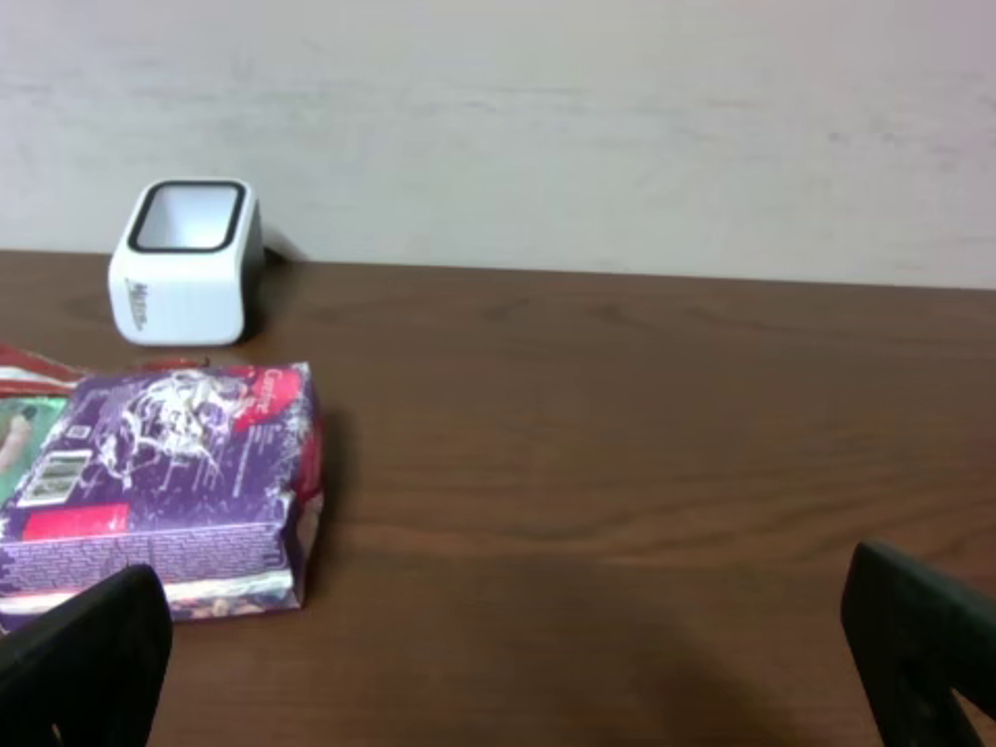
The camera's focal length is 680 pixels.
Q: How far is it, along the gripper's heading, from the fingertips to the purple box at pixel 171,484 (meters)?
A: About 0.153 meters, forward only.
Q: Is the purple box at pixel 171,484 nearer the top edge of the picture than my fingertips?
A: Yes.
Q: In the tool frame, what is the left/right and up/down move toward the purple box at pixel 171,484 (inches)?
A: You'd move 5.1 inches to the left and 3.2 inches down.
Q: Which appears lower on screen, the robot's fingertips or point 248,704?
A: Point 248,704 is lower in the frame.
